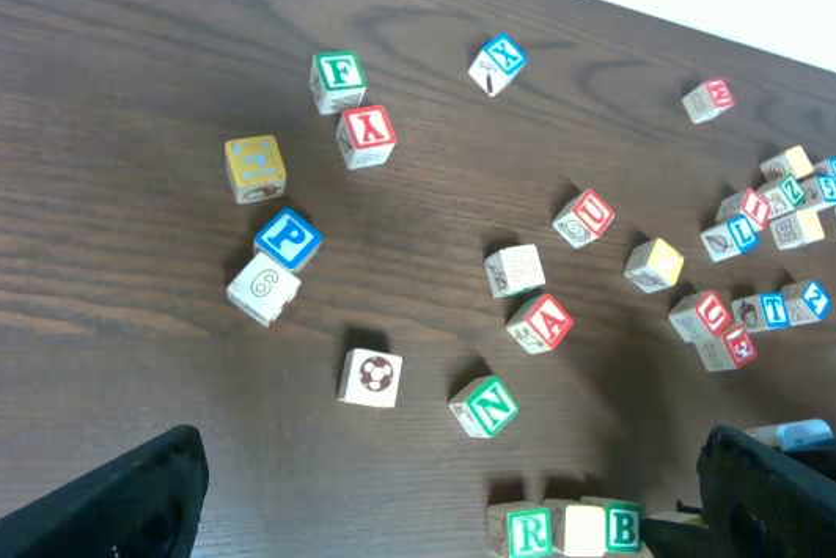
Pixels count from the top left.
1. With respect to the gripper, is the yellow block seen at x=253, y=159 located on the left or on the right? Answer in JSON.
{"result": "left"}
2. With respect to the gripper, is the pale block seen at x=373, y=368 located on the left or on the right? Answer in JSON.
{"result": "left"}
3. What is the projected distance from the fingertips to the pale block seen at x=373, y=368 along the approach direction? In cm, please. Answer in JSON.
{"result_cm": 17.8}
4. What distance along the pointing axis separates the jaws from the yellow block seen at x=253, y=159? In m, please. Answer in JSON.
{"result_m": 0.240}
